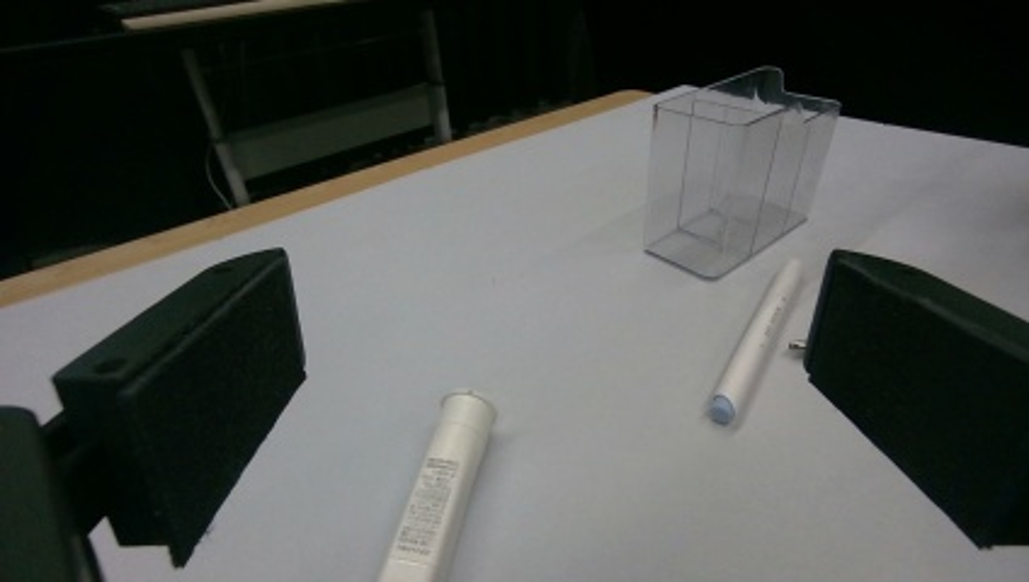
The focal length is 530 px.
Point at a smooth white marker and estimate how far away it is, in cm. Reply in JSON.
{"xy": [738, 381], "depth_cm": 25.1}
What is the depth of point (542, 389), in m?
0.274
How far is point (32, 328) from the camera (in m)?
0.349
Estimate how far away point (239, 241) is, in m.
0.434
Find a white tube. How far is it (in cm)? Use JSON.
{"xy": [423, 546], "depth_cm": 18.7}
